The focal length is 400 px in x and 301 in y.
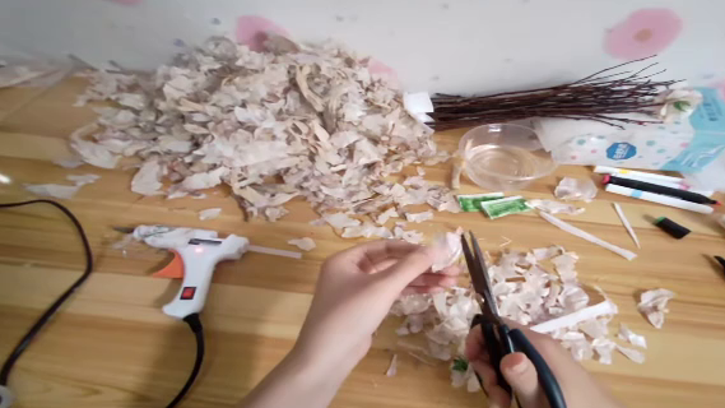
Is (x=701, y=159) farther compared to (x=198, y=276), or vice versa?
(x=701, y=159)

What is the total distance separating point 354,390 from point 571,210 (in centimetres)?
33.4

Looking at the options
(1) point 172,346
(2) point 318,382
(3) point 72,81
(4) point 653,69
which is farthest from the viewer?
(3) point 72,81

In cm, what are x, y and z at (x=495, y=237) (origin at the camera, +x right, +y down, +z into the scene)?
(14.6, 4.8, 42.0)

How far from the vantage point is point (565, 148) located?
479 millimetres

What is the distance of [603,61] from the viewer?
45.5 cm

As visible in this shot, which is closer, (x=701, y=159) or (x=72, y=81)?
(x=701, y=159)

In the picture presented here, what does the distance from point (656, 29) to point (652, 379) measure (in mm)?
478

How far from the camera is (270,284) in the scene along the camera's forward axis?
1.312 ft

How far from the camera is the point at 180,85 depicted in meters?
0.488

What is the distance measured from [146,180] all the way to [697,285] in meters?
0.612

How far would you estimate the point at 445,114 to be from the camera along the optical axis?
0.553 m

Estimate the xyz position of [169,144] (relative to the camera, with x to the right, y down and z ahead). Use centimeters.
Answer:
(-21.3, -8.8, 49.9)

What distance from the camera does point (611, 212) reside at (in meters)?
0.435

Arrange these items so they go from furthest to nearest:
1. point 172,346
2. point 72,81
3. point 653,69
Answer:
point 72,81
point 653,69
point 172,346

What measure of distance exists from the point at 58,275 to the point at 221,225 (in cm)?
15.1

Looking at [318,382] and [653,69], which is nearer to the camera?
[318,382]

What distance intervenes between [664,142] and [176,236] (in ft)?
1.768

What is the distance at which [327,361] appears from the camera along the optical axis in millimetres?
230

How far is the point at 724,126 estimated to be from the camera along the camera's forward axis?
0.400 m

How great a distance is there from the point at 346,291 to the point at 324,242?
185 millimetres

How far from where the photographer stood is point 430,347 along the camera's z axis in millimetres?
339

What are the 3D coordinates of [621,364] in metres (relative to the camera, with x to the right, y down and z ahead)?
(0.230, 0.189, 0.320)
